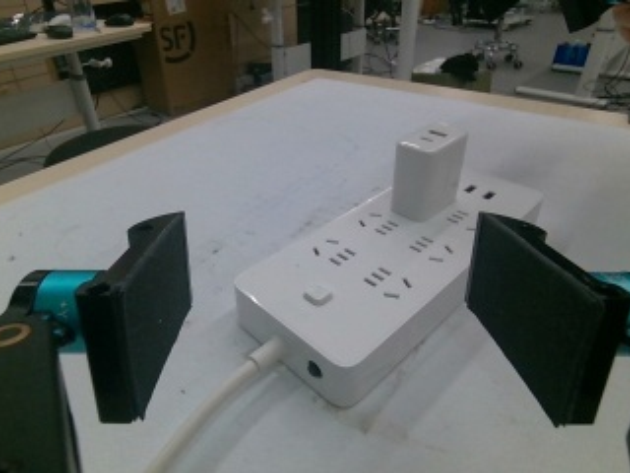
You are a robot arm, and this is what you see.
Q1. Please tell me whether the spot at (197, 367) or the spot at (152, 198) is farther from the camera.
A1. The spot at (152, 198)

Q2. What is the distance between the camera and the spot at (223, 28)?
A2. 2564 millimetres

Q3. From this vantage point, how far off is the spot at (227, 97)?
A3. 2773 millimetres

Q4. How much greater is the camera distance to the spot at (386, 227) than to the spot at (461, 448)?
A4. 87 millimetres

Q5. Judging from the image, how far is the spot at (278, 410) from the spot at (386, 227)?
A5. 130 millimetres

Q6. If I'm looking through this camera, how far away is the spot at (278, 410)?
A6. 201 millimetres

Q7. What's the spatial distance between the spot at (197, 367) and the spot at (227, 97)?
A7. 2783 millimetres

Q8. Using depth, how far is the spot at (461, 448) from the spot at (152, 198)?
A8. 302 millimetres

